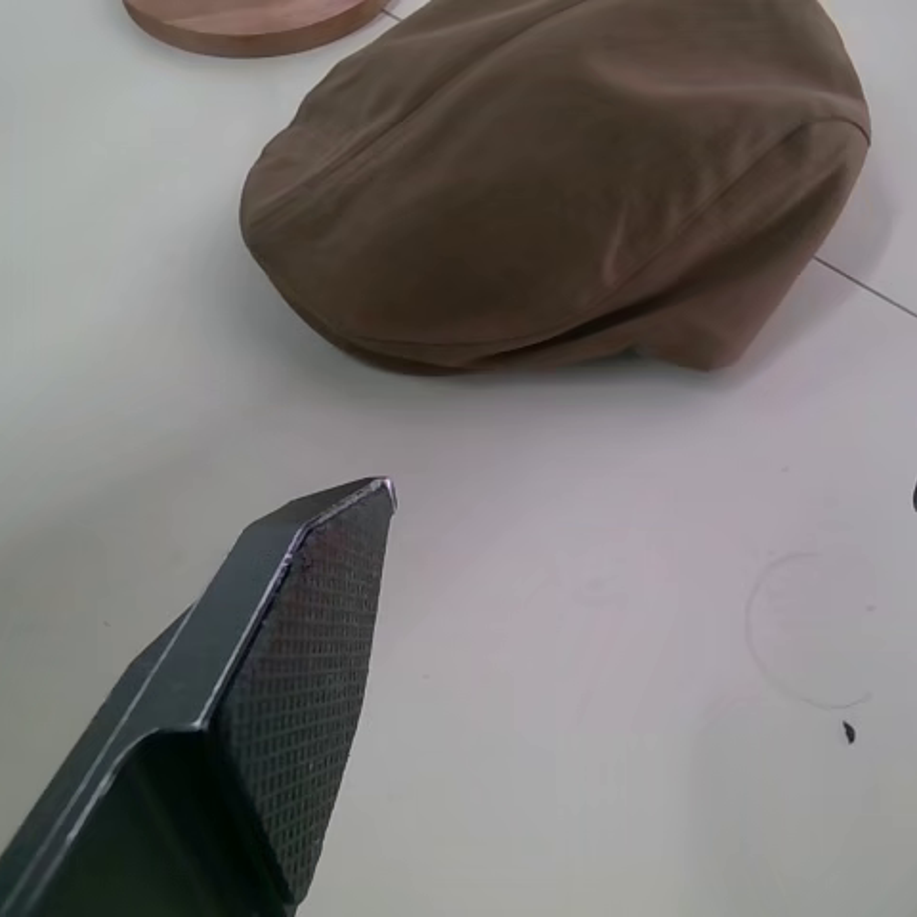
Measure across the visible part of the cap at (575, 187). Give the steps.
Actual size ≈ 22.4 cm
Edges: (243, 187), (853, 187)
Apparent size = 853 - 243 = 610 px
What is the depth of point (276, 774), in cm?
6.5
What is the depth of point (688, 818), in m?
0.202
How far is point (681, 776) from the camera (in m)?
0.208
